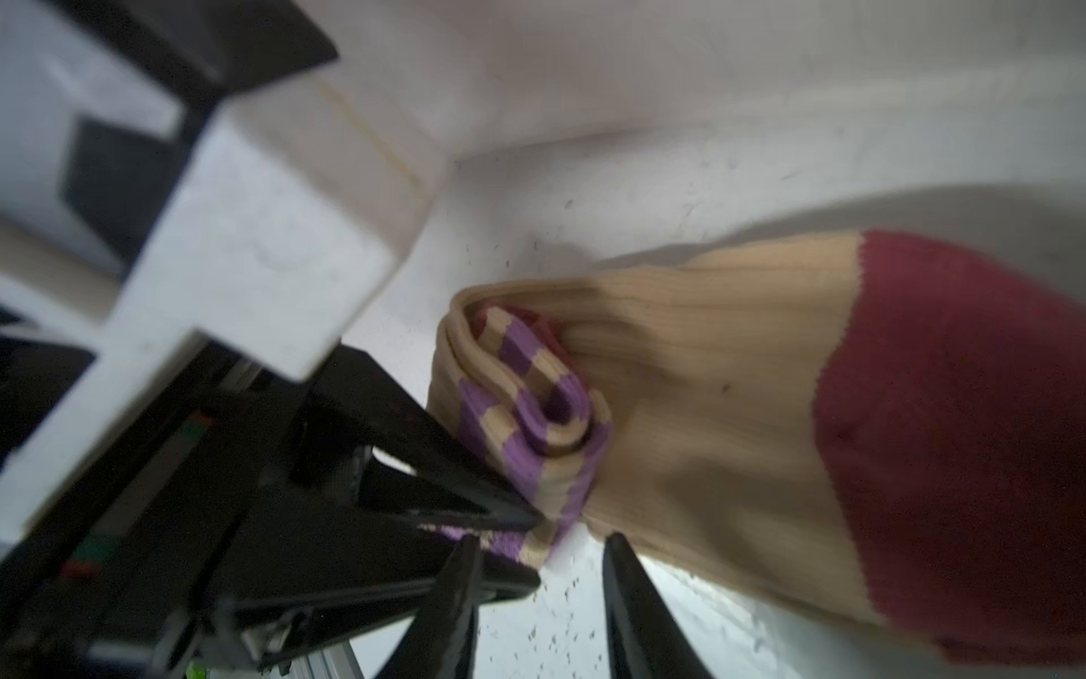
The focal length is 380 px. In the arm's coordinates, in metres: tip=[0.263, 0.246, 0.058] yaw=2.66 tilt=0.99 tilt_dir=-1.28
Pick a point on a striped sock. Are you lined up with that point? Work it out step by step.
Striped sock: at (529, 400)
Where the gripper would land if lowered vertically: (608, 525)
Error right in the image ≈ 0.000 m
Error up in the image ≈ 0.035 m
Image right, in the arm's axes = (cos(yaw), sin(yaw)) = (cos(2.66), sin(2.66)) = (-0.886, 0.463)
Image up, in the arm's axes = (-sin(yaw), cos(yaw)) = (-0.463, -0.886)
Move = error right * image right + error up * image up = 0.000 * (-0.886, 0.463) + 0.035 * (-0.463, -0.886) = (-0.016, -0.031) m
Goal = tip + move = (0.263, 0.246) + (-0.016, -0.031) = (0.247, 0.215) m
Length of the move = sqrt((-0.016)^2 + (-0.031)^2) = 0.035 m
Lined up (within 0.02 m)? 0.035 >= 0.02, so no
